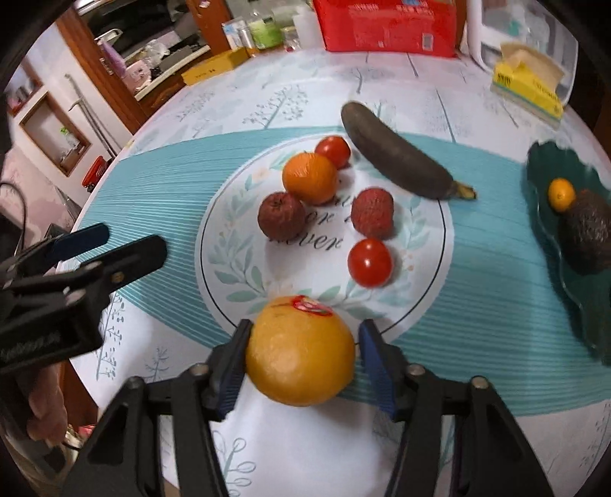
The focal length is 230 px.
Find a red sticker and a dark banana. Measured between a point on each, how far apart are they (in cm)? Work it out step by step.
Red sticker: pixel (312, 306), depth ≈ 10.4 cm
Dark banana: pixel (397, 157), depth ≈ 14.2 cm
Offset in the image plane ≈ 11.1 cm
Depth offset = 14.2 - 10.4 = 3.8 cm
Straight-line distance = √(offset in the image plane² + depth offset²) = √(11.1² + 3.8²) = 11.7 cm
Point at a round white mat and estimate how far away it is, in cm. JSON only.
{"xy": [225, 245], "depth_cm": 17.8}
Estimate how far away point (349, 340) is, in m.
0.100
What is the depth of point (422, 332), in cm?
12.1
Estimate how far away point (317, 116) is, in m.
0.229
